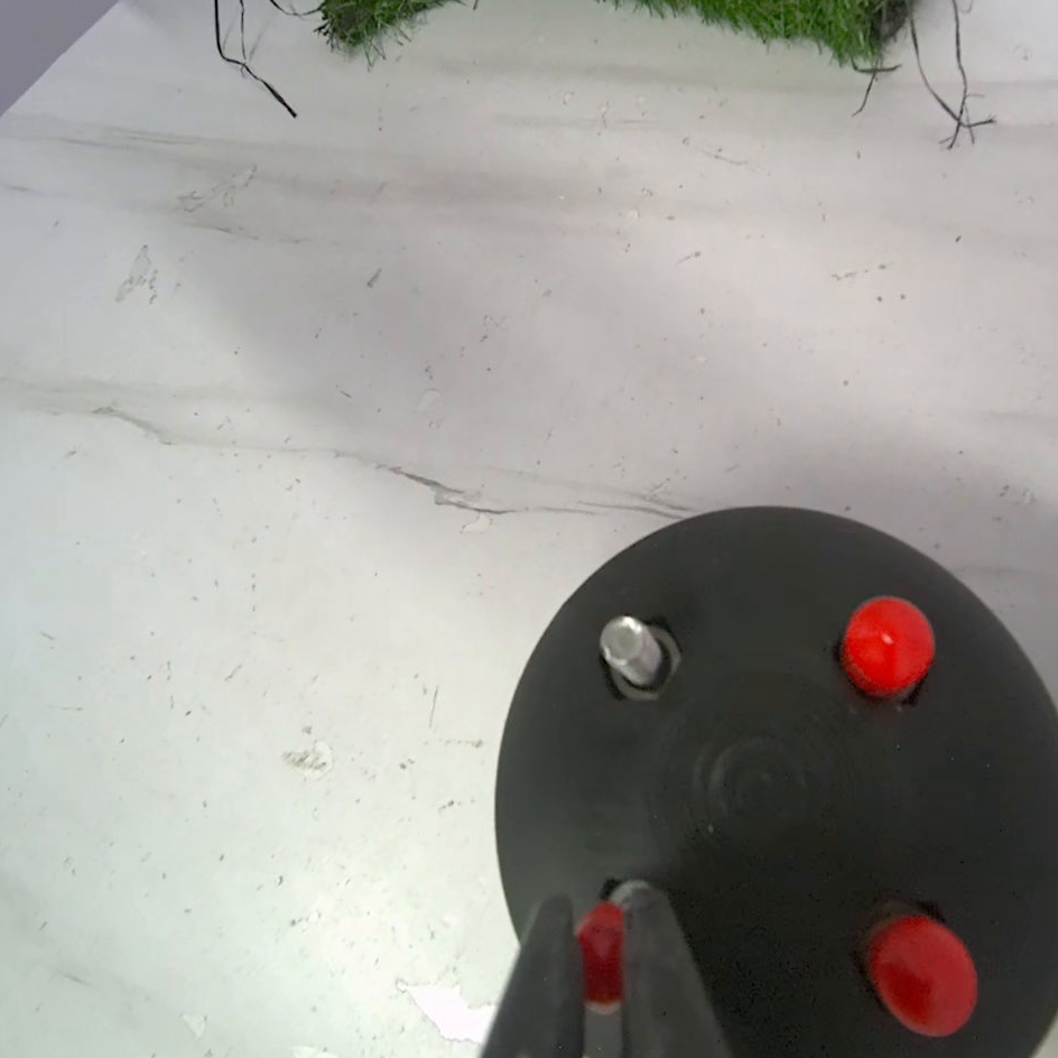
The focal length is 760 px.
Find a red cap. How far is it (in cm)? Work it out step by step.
Position in the image: (885, 655)
Edge pixels: (853, 681), (920, 613)
Apparent size = √((920 - 853)² + (681 - 613)²) = 95 px
True size ≈ 1.4 cm
Distance from the camera = focal length × true size / apparent size = 760 × 1.4 / 95 = 11.2 cm
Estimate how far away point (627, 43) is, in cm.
33.1
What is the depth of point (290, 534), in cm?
29.0
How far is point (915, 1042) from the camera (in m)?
0.11
